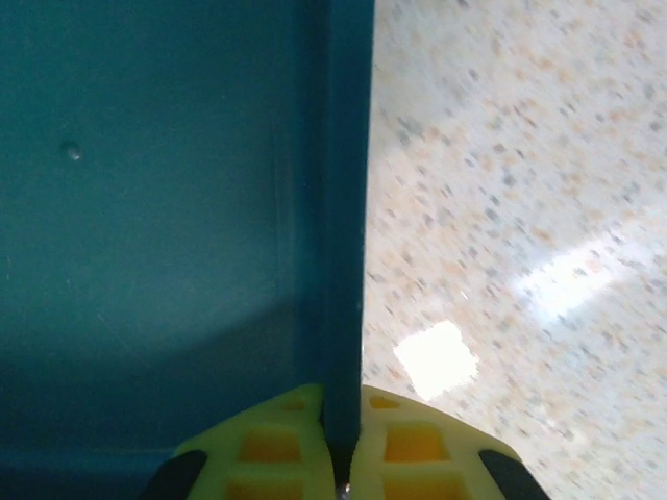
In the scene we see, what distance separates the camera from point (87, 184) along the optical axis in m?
0.123

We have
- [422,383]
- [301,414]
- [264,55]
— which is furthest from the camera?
[422,383]

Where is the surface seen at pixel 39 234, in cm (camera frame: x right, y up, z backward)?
(-9.3, 0.6, -12.7)

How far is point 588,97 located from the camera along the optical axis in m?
0.133

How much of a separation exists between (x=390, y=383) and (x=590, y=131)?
0.114 meters

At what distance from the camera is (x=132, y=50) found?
113 millimetres

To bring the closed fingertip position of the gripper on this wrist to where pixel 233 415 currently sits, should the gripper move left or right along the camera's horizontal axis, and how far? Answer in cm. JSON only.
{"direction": "left", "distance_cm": 3.8}

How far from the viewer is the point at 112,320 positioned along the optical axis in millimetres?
136

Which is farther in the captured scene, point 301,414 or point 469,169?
point 469,169

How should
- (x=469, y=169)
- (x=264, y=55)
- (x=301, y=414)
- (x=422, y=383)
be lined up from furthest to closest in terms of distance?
(x=422, y=383) > (x=469, y=169) > (x=264, y=55) > (x=301, y=414)

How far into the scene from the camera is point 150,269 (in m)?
0.131

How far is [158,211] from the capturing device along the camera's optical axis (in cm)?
12.6

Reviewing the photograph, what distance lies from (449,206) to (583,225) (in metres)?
0.051

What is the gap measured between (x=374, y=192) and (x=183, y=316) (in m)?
0.076

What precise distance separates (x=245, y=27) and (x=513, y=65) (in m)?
0.083

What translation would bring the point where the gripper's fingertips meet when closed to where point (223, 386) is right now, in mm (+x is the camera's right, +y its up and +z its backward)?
(-40, -12, -50)

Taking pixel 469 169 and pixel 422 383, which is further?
pixel 422 383

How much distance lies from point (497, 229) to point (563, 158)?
3.2 cm

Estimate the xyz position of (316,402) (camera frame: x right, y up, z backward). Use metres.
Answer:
(-0.004, -0.029, -0.080)

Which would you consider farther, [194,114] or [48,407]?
[48,407]

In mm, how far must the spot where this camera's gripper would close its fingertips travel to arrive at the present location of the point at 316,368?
47

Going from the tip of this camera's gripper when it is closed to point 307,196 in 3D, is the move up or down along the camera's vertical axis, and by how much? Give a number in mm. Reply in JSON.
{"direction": "up", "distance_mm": 52}

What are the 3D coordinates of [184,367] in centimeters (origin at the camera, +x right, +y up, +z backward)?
(-5.2, -3.9, -14.1)

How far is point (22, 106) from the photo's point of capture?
11.7 cm

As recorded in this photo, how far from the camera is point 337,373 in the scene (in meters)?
0.068

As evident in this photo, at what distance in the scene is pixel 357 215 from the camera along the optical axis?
0.061 metres
